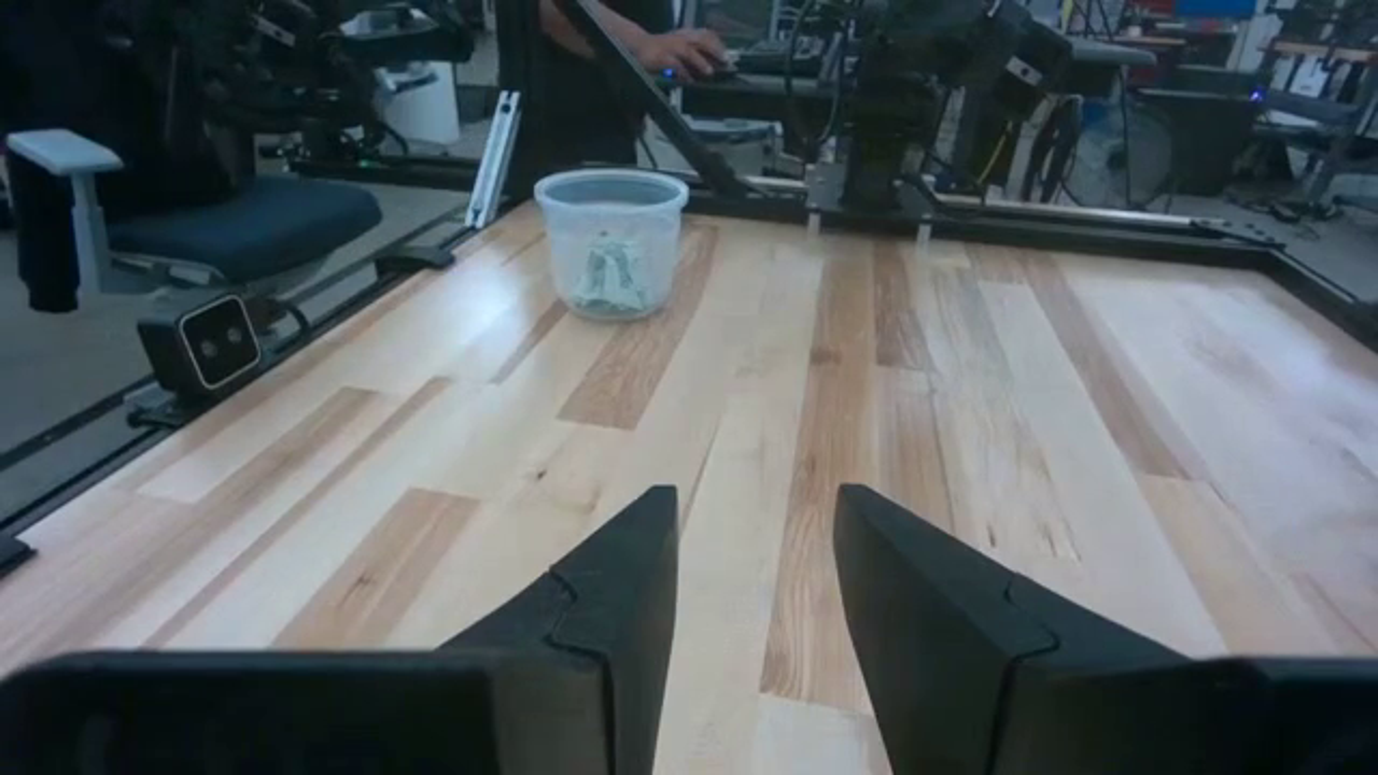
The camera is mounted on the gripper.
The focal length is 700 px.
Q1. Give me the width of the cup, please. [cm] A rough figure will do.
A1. 9 centimeters

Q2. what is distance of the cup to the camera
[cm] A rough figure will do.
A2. 45 centimeters

